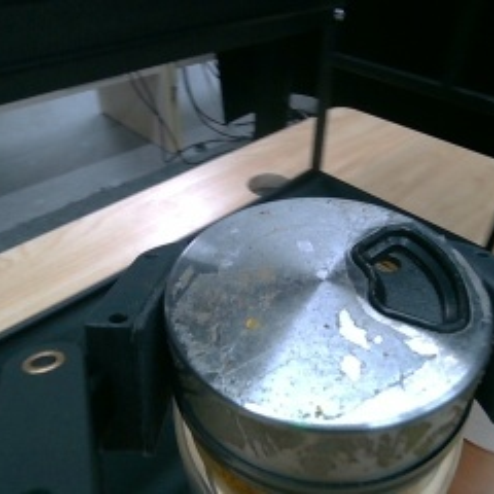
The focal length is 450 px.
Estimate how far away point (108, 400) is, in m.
0.070
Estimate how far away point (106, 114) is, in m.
2.230
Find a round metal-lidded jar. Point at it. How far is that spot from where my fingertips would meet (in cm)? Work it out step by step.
Where the fingertips would meet: pixel (303, 277), depth ~ 11.4 cm
Round metal-lidded jar: pixel (330, 315), depth ~ 7.4 cm
Ahead = object depth - fingertip depth = 7.4 - 11.4 = -4.0 cm
Right of the fingertips ~ 0.1 cm
Down from the fingertips ~ 0.4 cm
Total distance = sqrt(ahead**2 + right**2 + down**2) = sqrt((-4.0)**2 + 0.1**2 + 0.4**2) = 4.0 cm
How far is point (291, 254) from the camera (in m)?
0.087
